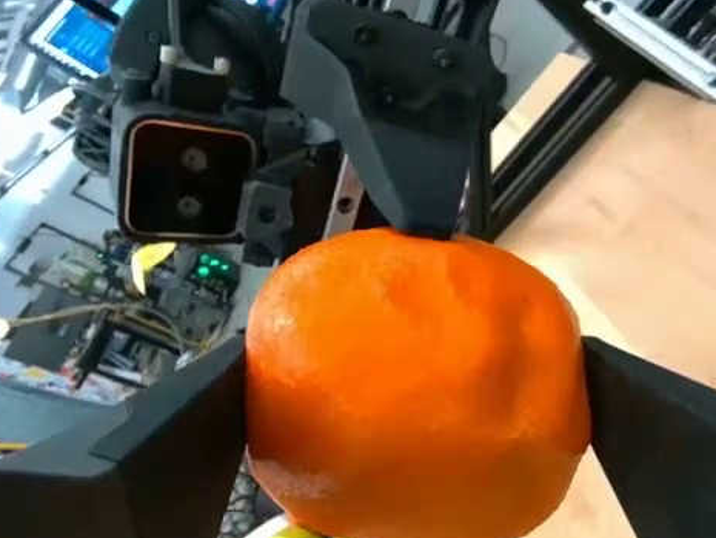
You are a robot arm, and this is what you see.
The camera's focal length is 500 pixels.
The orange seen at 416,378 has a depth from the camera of 3 inches.
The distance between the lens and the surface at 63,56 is 42 inches.
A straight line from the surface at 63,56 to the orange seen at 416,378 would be 50 inches long.
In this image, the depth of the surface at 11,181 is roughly 190 inches.
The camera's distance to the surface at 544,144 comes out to 22 inches.
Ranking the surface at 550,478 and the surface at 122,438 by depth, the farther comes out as the surface at 550,478.
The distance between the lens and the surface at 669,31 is 17 inches.
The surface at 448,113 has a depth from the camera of 5 inches.
